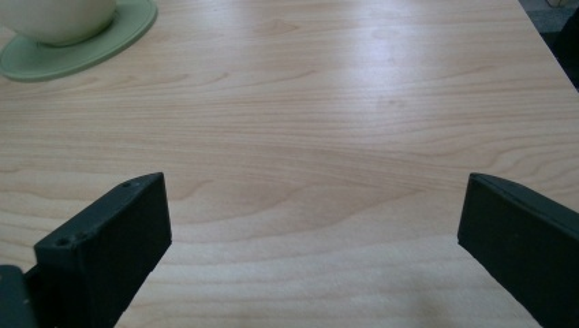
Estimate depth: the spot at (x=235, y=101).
20.1cm

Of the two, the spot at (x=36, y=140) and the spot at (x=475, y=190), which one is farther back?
the spot at (x=36, y=140)

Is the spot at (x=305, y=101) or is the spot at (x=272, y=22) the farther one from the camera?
the spot at (x=272, y=22)

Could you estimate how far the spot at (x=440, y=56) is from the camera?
19.8cm

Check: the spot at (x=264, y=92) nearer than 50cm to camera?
yes

